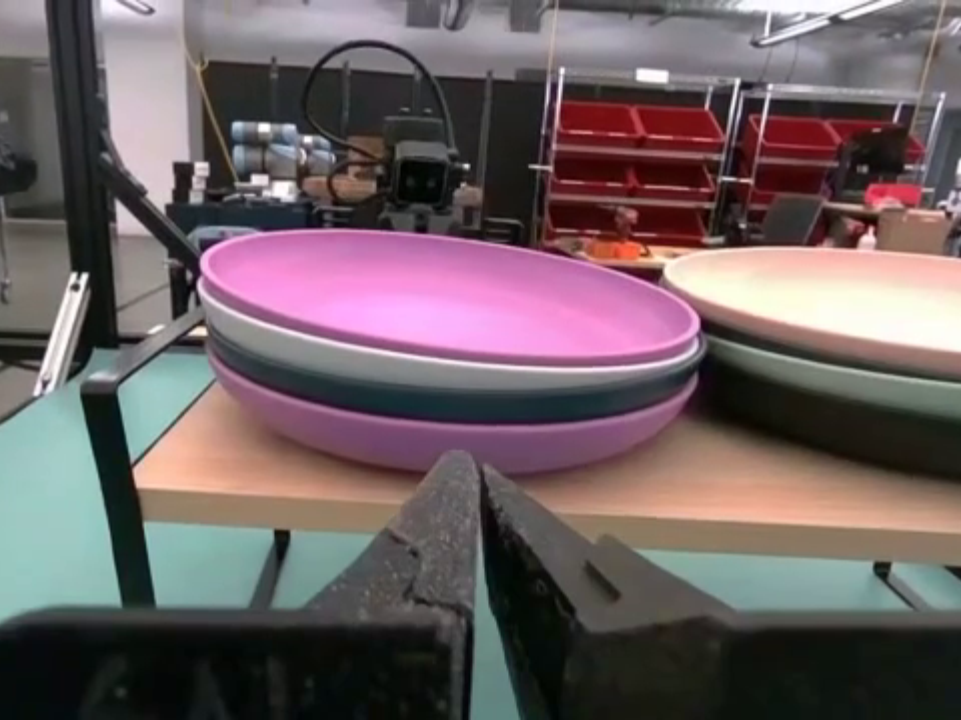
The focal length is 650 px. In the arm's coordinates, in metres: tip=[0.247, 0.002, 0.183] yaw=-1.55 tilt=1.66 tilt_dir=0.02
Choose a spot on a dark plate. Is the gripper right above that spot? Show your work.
Dark plate: at (913, 443)
Where the gripper would land: below the image
Gap right in the image ≈ 0.157 m
Gap up in the image ≈ 0.095 m
Image right, in the arm's axes = (cos(yaw), sin(yaw)) = (cos(-1.55), sin(-1.55)) = (0.021, -1.000)
Image up, in the arm's axes = (-sin(yaw), cos(yaw)) = (1.000, 0.021)
Move = gap right × image right + gap up × image up = 0.157 × (0.021, -1.000) + 0.095 × (1.000, 0.021) = (0.098, -0.155) m
New position = tip + move = (0.247, 0.002) + (0.098, -0.155) = (0.345, -0.153) m
Distance to move = √(0.098² + (-0.155)²) = 0.183 m
Lined up (within 0.02 m)? 0.183 ≥ 0.02, so no
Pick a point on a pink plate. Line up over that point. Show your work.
Pink plate: at (917, 313)
Where the gripper would land: below the image
Gap right in the image ≈ 0.239 m
Gap up in the image ≈ 0.206 m
Image right, in the arm's axes = (cos(yaw), sin(yaw)) = (cos(-1.55), sin(-1.55)) = (0.021, -1.000)
Image up, in the arm's axes = (-sin(yaw), cos(yaw)) = (1.000, 0.021)
Move = gap right × image right + gap up × image up = 0.239 × (0.021, -1.000) + 0.206 × (1.000, 0.021) = (0.211, -0.235) m
New position = tip + move = (0.247, 0.002) + (0.211, -0.235) = (0.458, -0.233) m
Distance to move = √(0.211² + (-0.235)²) = 0.316 m
Already lined up (within 0.02 m)? 0.316 ≥ 0.02, so no
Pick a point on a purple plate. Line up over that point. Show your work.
Purple plate: at (433, 297)
Where the gripper would land: below the image
Gap right in the image ≈ 0.004 m
Gap up in the image ≈ 0.215 m
Image right, in the arm's axes = (cos(yaw), sin(yaw)) = (cos(-1.55), sin(-1.55)) = (0.021, -1.000)
Image up, in the arm's axes = (-sin(yaw), cos(yaw)) = (1.000, 0.021)
Move = gap right × image right + gap up × image up = 0.004 × (0.021, -1.000) + 0.215 × (1.000, 0.021) = (0.215, 0.001) m
New position = tip + move = (0.247, 0.002) + (0.215, 0.001) = (0.462, 0.003) m
Distance to move = √(0.215² + 0.001²) = 0.215 m
Already lined up (within 0.02 m)? 0.215 ≥ 0.02, so no
